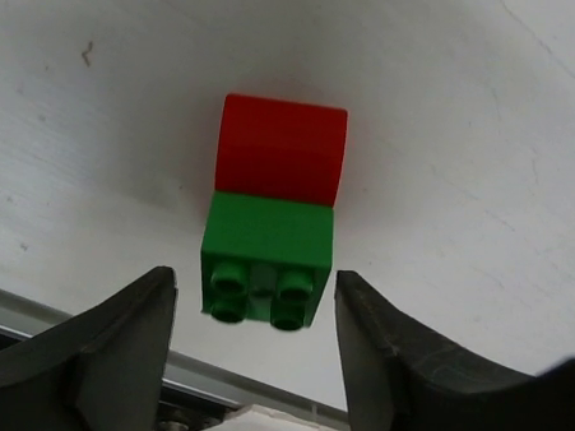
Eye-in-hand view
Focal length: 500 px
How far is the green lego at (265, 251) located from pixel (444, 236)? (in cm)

8

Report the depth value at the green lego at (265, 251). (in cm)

12

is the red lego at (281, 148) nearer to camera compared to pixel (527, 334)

Yes

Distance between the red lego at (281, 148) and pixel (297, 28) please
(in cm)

3

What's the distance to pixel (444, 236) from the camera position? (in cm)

17

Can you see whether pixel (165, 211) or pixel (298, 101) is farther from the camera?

pixel (165, 211)

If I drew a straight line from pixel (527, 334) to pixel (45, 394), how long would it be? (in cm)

21

